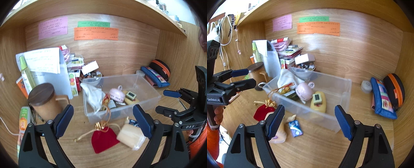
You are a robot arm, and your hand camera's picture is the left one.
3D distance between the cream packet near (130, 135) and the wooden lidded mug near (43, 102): 21.7 centimeters
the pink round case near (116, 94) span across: 4.0 centimeters
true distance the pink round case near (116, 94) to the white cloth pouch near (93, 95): 7.7 centimeters
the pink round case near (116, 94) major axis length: 5.8 centimeters
